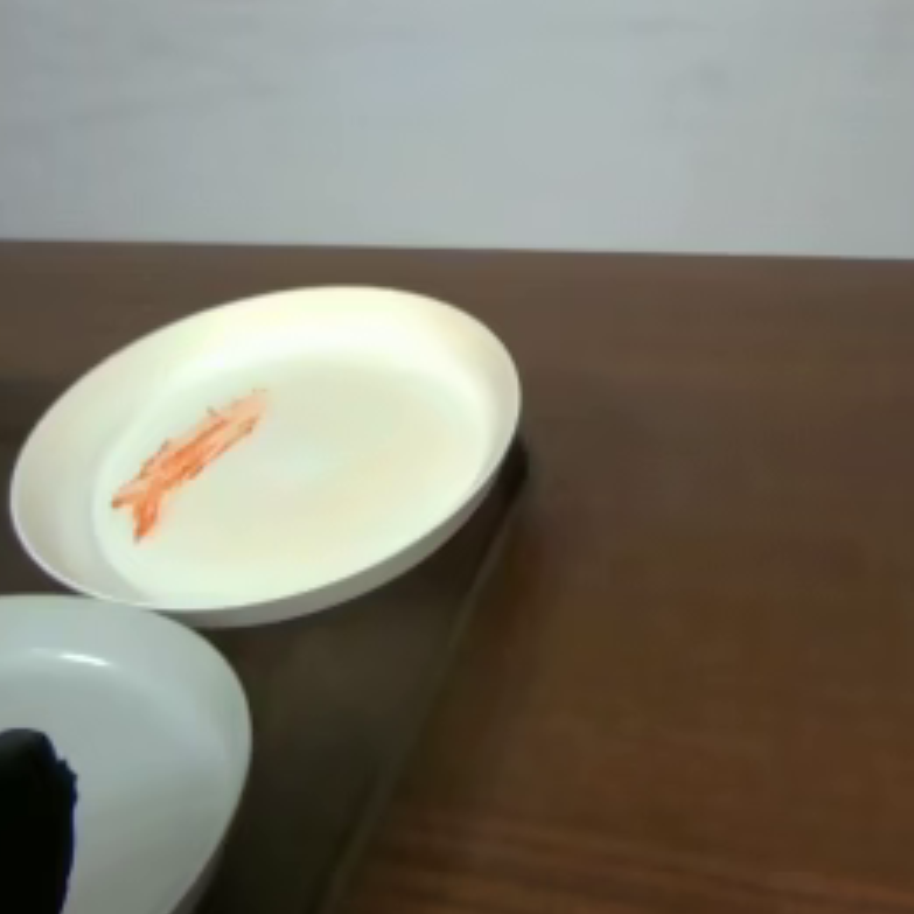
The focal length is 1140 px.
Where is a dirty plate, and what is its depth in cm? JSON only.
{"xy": [253, 467], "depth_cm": 44.0}
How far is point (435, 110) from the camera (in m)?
0.620
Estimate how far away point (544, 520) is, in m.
0.420
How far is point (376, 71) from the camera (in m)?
0.616
